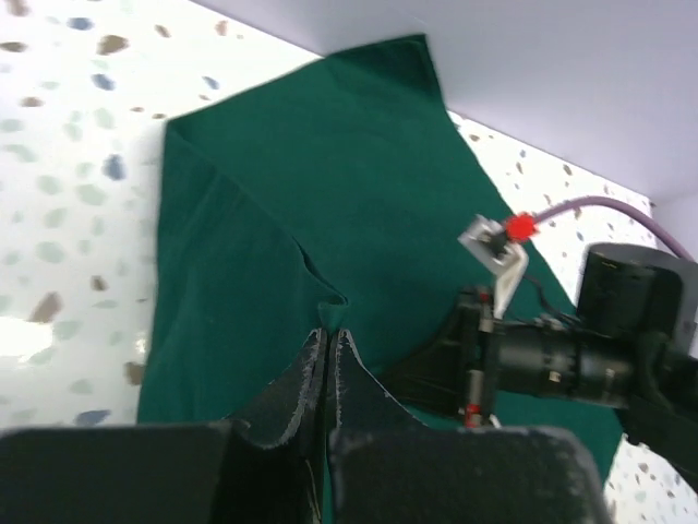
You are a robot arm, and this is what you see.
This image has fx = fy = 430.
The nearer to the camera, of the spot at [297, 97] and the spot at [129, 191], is the spot at [129, 191].
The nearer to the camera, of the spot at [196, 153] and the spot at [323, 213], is the spot at [196, 153].
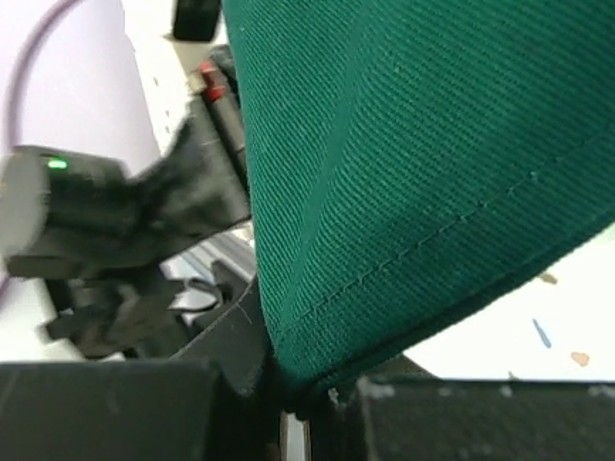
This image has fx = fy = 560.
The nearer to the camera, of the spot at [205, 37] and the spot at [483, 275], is the spot at [483, 275].
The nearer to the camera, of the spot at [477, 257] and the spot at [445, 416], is the spot at [445, 416].
